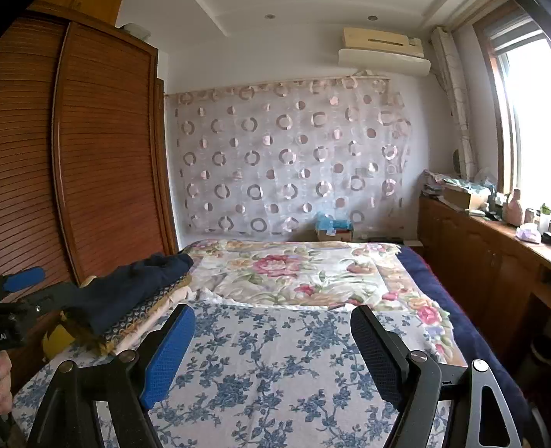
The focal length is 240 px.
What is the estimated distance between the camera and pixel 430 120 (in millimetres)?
1748

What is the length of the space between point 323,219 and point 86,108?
1.881 metres

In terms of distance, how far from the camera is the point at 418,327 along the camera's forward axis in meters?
0.393

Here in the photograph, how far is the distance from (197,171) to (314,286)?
1747 millimetres

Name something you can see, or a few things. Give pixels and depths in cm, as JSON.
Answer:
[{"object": "bare blue-flowered sheet", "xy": [294, 388], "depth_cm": 25.9}]

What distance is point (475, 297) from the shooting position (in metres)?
1.058

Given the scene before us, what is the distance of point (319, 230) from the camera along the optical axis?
195.9 centimetres

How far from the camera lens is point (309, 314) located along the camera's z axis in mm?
417

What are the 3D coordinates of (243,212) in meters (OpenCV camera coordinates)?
(-0.298, -0.106, 2.245)

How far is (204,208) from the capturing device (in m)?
2.315

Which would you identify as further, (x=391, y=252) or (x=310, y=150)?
(x=310, y=150)

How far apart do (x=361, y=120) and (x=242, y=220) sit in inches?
55.45

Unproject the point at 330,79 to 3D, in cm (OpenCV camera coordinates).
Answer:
(47.6, -127.6, 183.5)

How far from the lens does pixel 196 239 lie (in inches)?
94.84

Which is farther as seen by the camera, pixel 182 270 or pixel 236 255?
pixel 236 255

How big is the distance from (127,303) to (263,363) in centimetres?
31.1

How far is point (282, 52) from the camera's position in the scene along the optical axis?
184.2 centimetres

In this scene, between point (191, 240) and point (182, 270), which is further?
point (191, 240)
